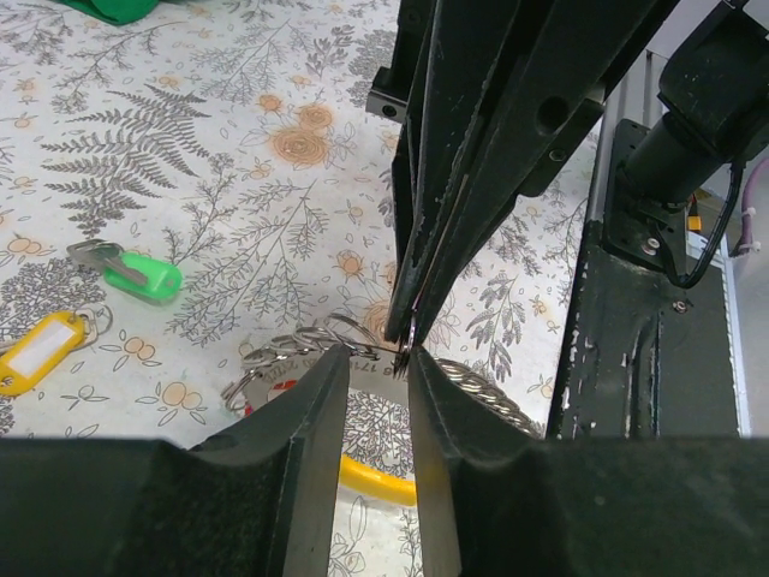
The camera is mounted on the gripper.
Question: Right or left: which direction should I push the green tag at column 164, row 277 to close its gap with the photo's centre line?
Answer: right

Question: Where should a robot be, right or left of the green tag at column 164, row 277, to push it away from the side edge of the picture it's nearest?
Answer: left

